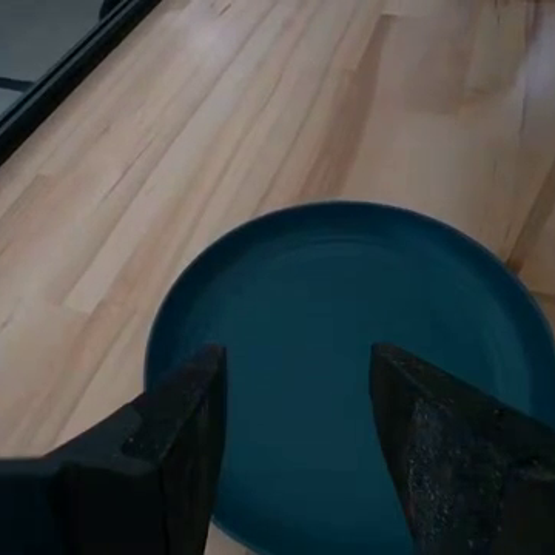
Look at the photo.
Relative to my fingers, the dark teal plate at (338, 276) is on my right.
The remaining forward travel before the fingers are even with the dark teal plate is 7.2 inches.
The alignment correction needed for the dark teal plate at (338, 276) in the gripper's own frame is 1.4 inches right and 1.7 inches down.
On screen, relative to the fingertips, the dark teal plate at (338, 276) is higher.
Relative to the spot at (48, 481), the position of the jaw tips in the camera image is higher.
